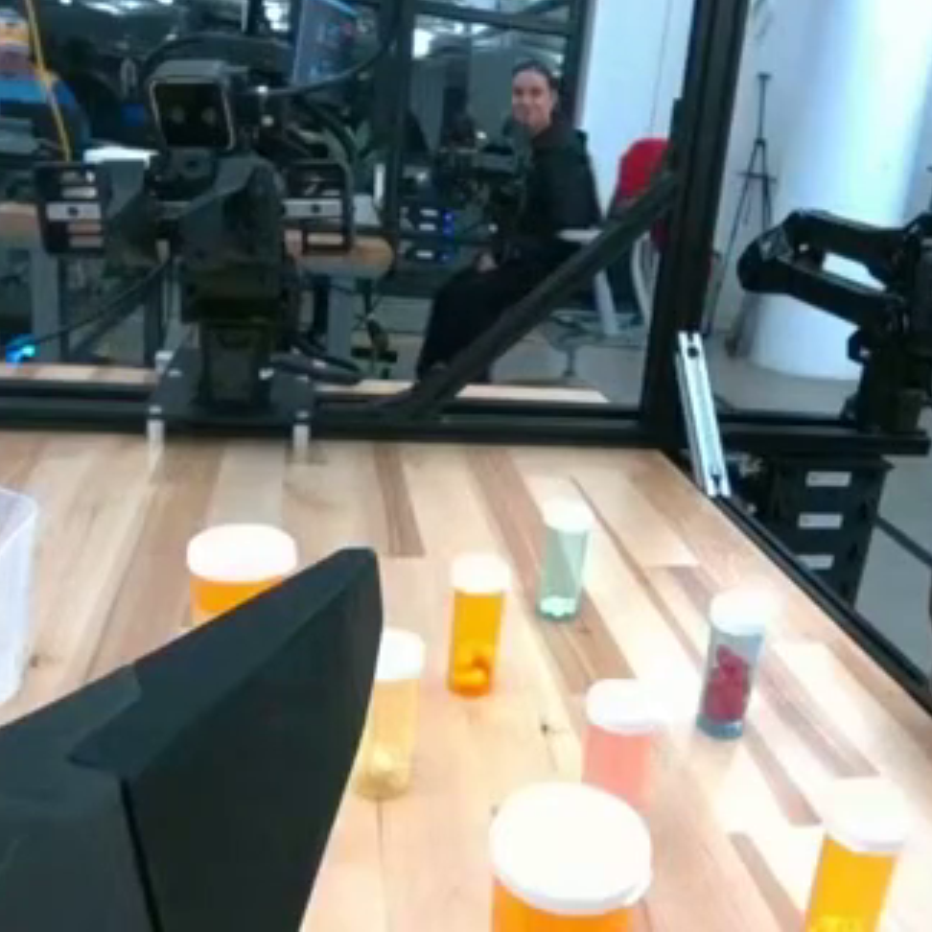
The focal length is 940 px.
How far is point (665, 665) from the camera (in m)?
0.486
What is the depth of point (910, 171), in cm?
420.3
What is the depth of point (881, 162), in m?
4.164
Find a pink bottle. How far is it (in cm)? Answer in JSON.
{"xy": [619, 703], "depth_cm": 33.8}
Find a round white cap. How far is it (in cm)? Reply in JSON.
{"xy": [234, 553], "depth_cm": 40.8}
